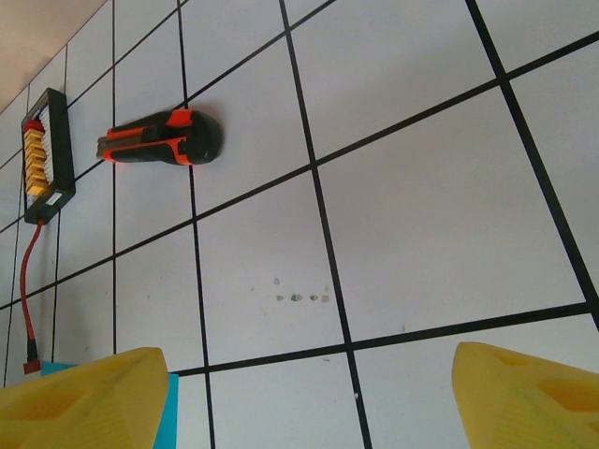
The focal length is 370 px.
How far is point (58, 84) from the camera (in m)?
0.441
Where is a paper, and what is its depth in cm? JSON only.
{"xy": [172, 416], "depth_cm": 23.5}
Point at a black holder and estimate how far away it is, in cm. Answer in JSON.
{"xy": [46, 154], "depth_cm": 38.3}
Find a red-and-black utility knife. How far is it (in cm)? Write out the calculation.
Position in the image: (158, 138)
Endpoints: (159, 161), (161, 111)
Span in pixels = √((161 − 159)² + (161 − 111)²) = 50 px
Physical span ≈ 3.8 cm
Distance = focal length × physical span ÷ span in pixels = 370 × 3.8 ÷ 50 = 28.1 cm
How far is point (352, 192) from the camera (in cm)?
19.4
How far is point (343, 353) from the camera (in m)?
0.181
